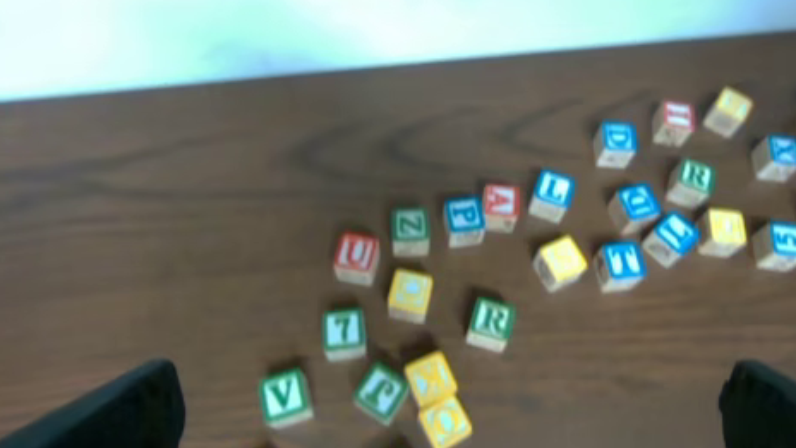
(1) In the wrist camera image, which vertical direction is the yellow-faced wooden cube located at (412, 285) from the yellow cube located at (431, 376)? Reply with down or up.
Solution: up
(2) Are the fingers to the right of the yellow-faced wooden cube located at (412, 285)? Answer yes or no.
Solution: yes
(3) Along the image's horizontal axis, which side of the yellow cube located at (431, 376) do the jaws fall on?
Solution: right
